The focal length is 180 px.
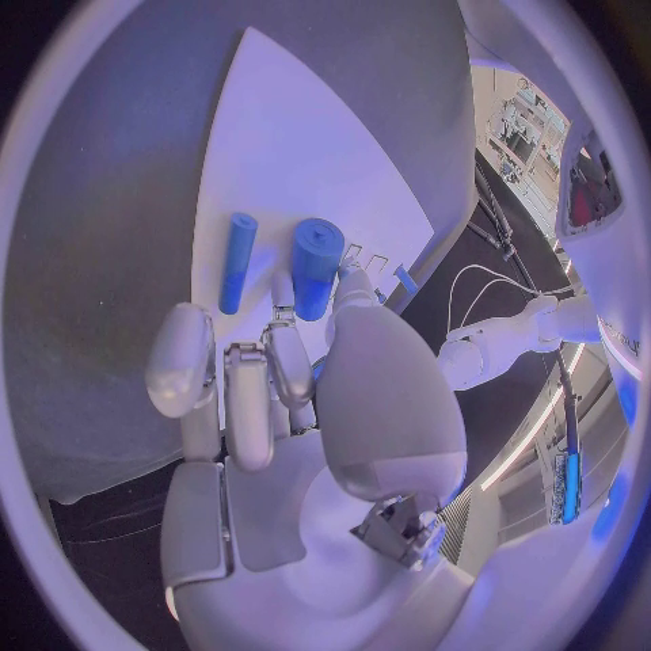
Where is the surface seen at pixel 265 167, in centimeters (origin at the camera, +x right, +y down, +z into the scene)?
(-2.7, -6.2, 7.6)

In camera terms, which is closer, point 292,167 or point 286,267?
point 292,167

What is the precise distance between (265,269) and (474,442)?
3.875ft

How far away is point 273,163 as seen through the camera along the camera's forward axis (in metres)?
0.08

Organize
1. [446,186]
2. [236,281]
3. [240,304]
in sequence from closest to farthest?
[236,281] < [240,304] < [446,186]

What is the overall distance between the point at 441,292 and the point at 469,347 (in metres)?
0.44

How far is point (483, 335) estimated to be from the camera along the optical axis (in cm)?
29.9

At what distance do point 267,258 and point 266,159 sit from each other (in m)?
0.05

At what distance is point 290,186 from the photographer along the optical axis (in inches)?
3.61

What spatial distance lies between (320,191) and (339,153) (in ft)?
0.08

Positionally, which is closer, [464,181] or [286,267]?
[286,267]

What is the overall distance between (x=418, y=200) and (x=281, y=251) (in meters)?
0.18

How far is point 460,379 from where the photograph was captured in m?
0.31

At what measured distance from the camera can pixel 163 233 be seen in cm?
6.6

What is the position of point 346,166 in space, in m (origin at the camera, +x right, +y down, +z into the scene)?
(0.018, -0.083, 0.103)

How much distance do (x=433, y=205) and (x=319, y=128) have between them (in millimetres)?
235

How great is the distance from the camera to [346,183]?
0.11 metres

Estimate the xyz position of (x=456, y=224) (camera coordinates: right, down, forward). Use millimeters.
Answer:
(382, -224, 400)

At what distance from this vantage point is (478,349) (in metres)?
0.29

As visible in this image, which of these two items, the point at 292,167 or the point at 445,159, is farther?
the point at 445,159

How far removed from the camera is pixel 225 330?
0.14 metres

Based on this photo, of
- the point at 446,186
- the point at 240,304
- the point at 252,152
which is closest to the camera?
the point at 252,152

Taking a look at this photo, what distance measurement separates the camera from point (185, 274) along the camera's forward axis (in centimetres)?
8.9
